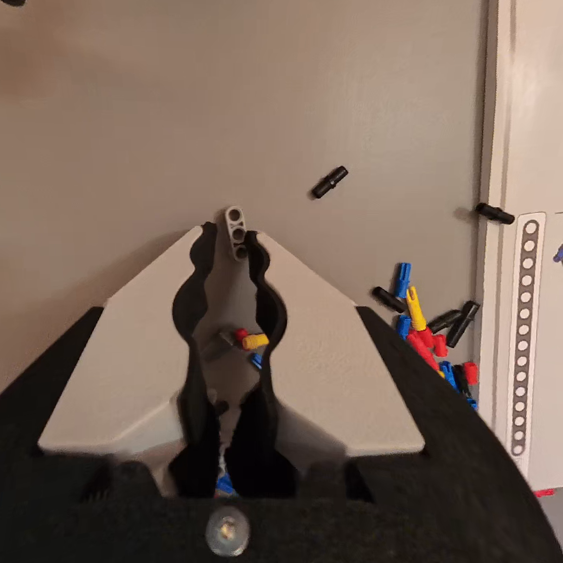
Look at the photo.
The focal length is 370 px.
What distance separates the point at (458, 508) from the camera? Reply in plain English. Along the camera's viewing axis, the point at (458, 508) is 0.060 m out.
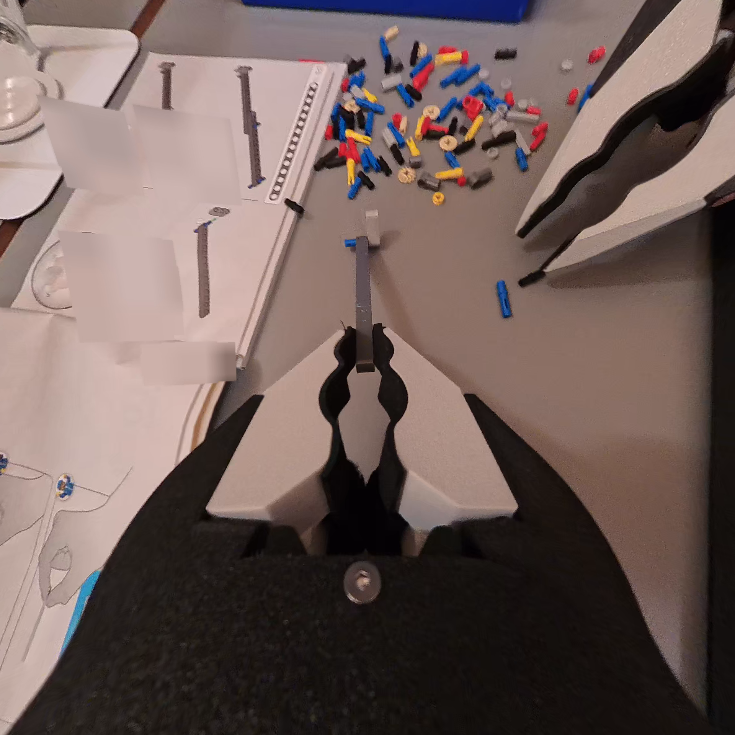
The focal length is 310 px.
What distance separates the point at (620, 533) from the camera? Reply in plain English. Along the camera's viewing axis, the point at (620, 533) is 0.156 m out.
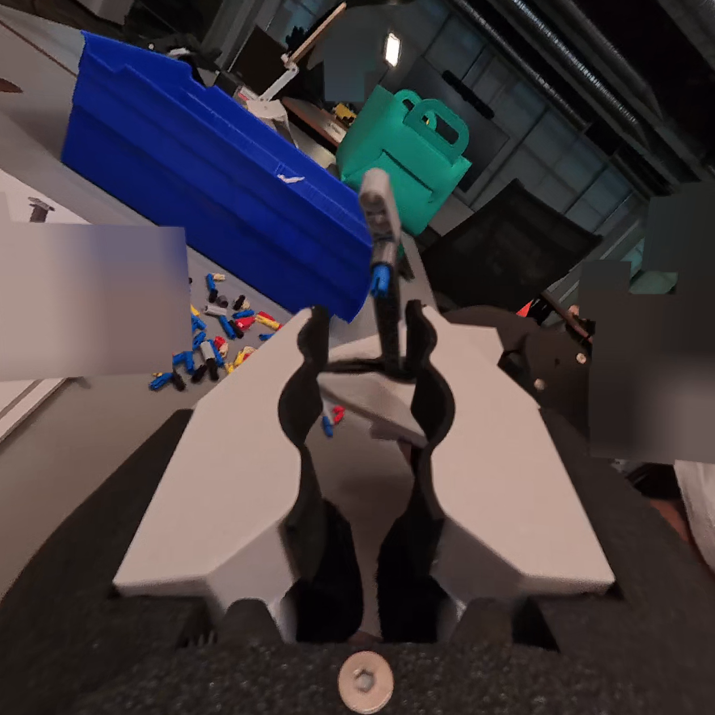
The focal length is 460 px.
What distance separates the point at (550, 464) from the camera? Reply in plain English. Along the camera's viewing axis, the point at (550, 464) is 0.081 m out.
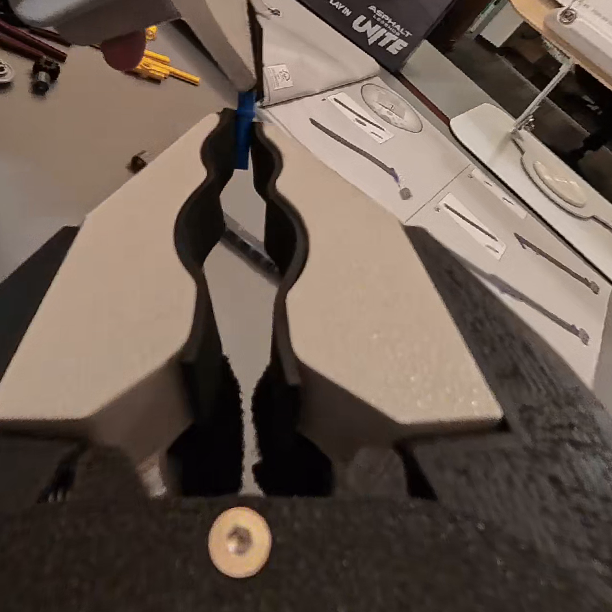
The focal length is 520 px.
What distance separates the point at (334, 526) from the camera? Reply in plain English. Along the camera's viewing axis, the point at (334, 526) is 0.058 m out.
